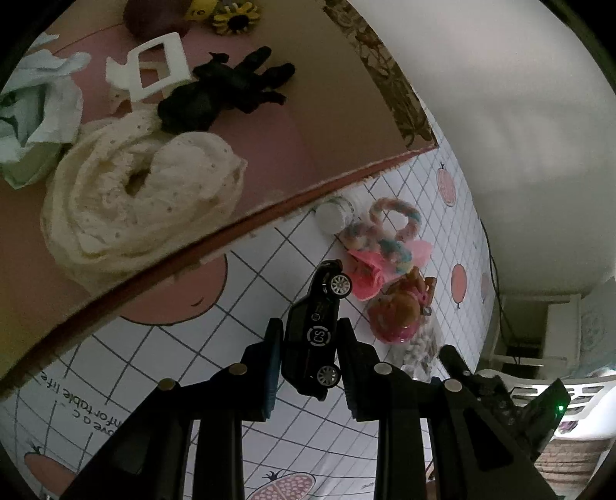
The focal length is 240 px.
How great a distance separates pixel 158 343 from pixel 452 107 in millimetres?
514

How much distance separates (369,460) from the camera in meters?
0.194

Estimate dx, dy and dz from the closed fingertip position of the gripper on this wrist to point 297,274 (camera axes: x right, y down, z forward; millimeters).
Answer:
(-5, -29, 21)

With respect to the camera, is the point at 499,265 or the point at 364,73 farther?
the point at 499,265

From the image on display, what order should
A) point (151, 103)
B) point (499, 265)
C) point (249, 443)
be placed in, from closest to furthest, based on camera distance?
1. point (151, 103)
2. point (249, 443)
3. point (499, 265)

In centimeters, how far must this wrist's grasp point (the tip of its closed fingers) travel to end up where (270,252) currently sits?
4.9

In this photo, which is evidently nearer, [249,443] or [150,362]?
[150,362]

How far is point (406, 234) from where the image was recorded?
0.479ft

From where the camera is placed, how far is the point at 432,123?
29.1cm

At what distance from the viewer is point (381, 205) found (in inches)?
6.63

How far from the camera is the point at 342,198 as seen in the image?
0.492 ft

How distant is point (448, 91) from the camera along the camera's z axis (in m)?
0.275

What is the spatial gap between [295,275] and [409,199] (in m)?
0.161

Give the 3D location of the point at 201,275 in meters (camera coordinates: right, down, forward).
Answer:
(-0.056, 0.006, 0.118)

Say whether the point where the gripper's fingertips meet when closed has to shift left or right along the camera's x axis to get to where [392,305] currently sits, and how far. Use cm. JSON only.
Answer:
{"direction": "right", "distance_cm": 6.2}

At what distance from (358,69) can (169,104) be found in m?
0.101

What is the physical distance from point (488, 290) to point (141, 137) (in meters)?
0.611

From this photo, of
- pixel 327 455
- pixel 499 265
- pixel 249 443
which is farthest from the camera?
pixel 499 265

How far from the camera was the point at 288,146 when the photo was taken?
0.142 metres

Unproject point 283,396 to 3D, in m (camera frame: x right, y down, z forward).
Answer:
(-0.015, 0.089, 0.142)

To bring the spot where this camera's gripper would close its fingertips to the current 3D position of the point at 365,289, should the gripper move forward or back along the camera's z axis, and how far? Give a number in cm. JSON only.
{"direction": "forward", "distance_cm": 2.8}

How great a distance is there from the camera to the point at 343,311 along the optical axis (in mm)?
171

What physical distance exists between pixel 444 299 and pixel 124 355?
33.1cm

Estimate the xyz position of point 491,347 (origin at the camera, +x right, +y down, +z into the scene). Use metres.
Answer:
(0.484, 0.214, 0.447)

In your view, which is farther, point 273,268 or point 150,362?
point 273,268

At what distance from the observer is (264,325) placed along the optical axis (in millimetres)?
137

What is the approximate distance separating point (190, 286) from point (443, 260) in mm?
288
